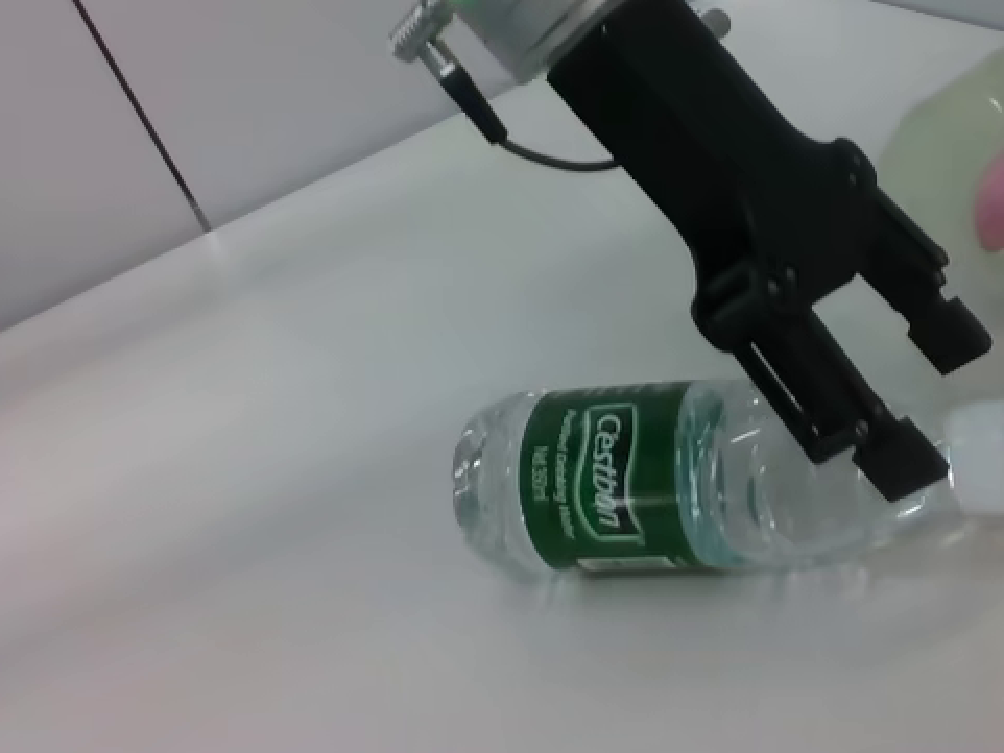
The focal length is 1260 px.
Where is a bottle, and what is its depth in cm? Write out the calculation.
Pixel: (654, 476)
Opposite edges: (734, 383), (741, 568)
Apparent size = sqrt((741 - 734)**2 + (568 - 383)**2) = 185 px
Real size ~ 5.7 cm
Depth = focal length * real size / apparent size = 1260 * 5.7 / 185 = 38.8 cm
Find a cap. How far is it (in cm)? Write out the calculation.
Pixel: (982, 434)
Opposite edges: (980, 403), (995, 516)
Apparent size = sqrt((995 - 980)**2 + (516 - 403)**2) = 114 px
Real size ~ 3.3 cm
Depth = focal length * real size / apparent size = 1260 * 3.3 / 114 = 36.5 cm
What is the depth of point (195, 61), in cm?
81.3
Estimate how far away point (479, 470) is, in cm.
41.6
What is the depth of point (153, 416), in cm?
64.1
